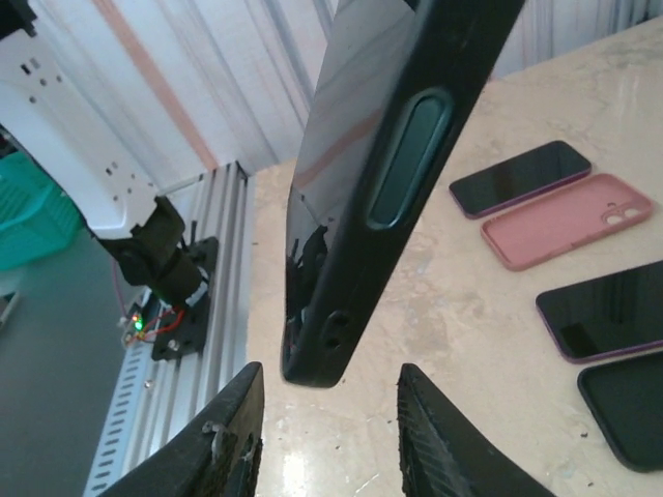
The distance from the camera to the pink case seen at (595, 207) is 16.3 inches.
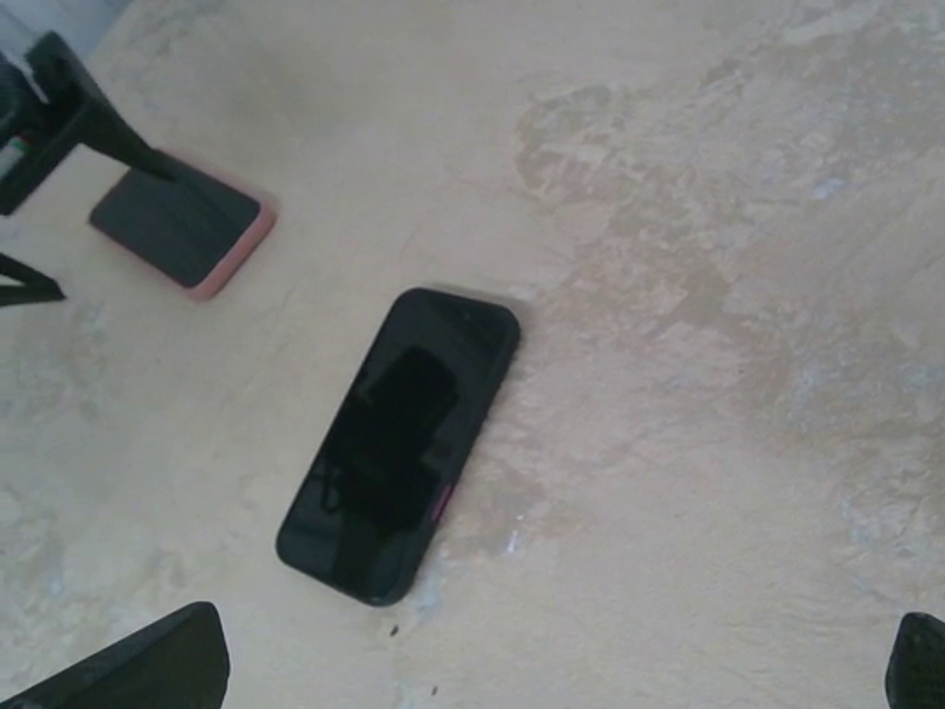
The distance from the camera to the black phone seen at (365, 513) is 12.4 inches.
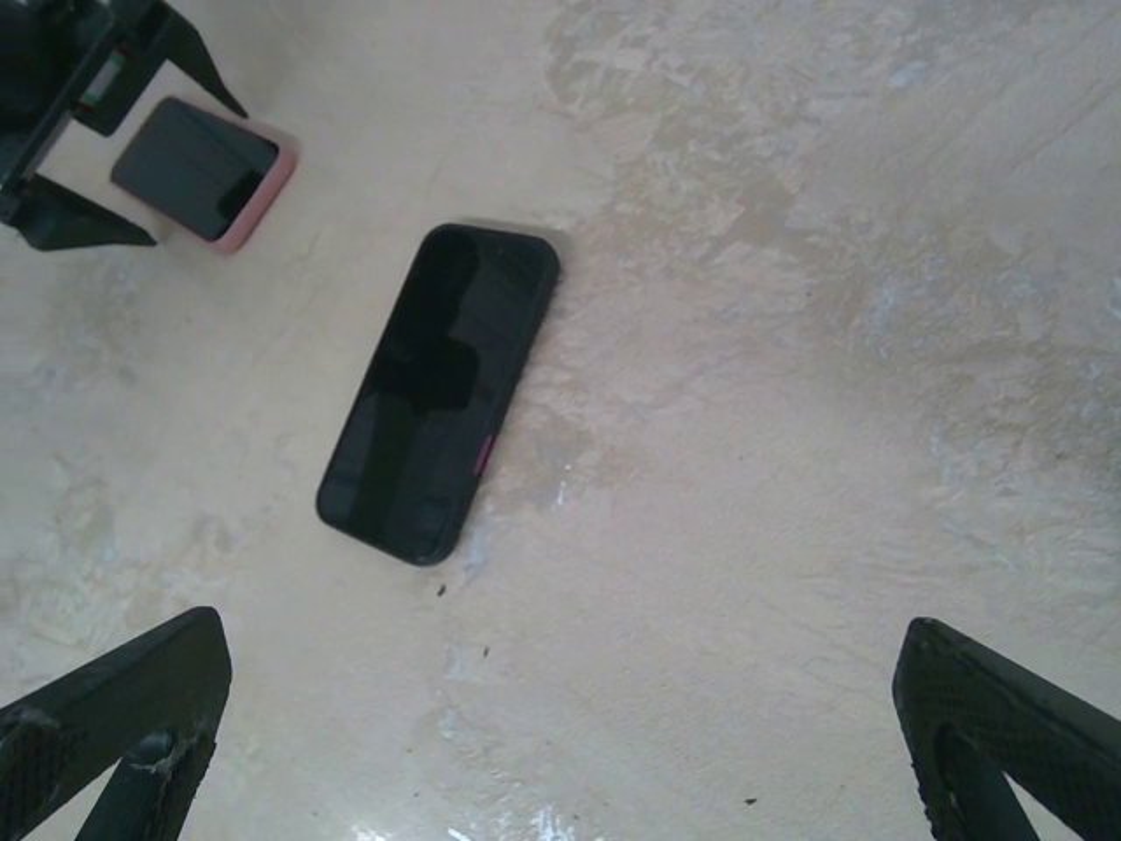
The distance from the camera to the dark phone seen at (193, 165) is 16.6 inches.
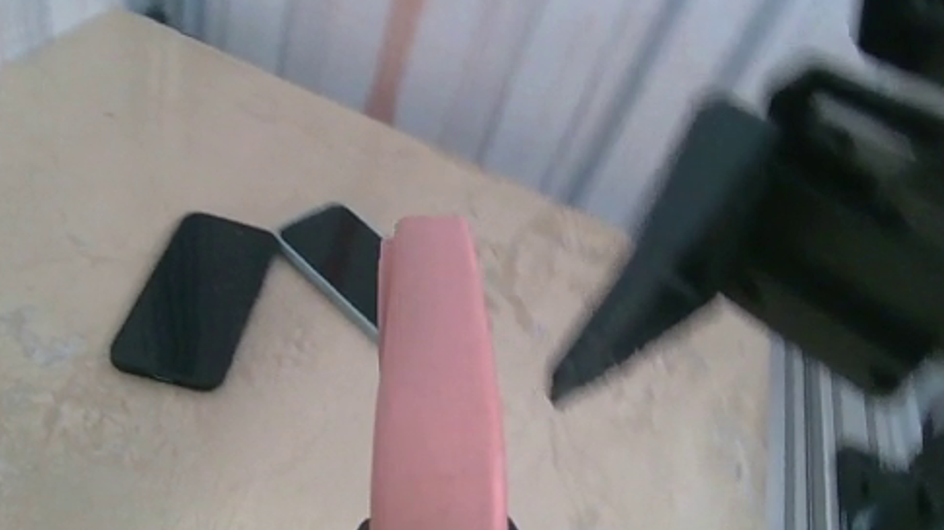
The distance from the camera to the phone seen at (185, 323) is 19.7 inches.
